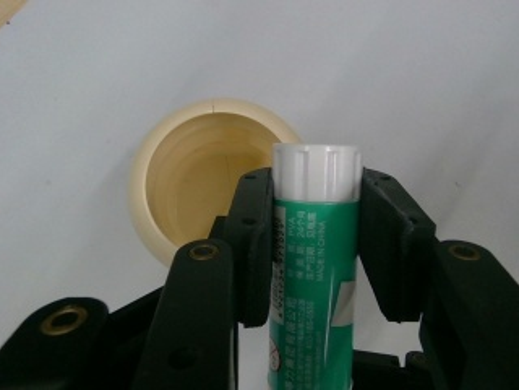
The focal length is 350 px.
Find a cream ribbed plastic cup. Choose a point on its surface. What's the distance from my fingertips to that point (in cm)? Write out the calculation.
Where the fingertips would meet: pixel (323, 215), depth ≈ 11.2 cm
Cream ribbed plastic cup: pixel (192, 184), depth ≈ 20.8 cm
Ahead = object depth − fingertip depth = 20.8 − 11.2 = 9.6 cm
Right of the fingertips ≈ -6.9 cm
Down from the fingertips ≈ -1.2 cm
Total distance = √(ahead² + right² + down²) = √(9.6² + (-6.9)² + (-1.2)²) = 11.9 cm
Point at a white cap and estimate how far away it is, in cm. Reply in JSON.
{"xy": [317, 173], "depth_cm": 9.7}
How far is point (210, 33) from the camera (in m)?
0.297
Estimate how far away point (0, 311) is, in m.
0.251
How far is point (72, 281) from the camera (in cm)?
25.9
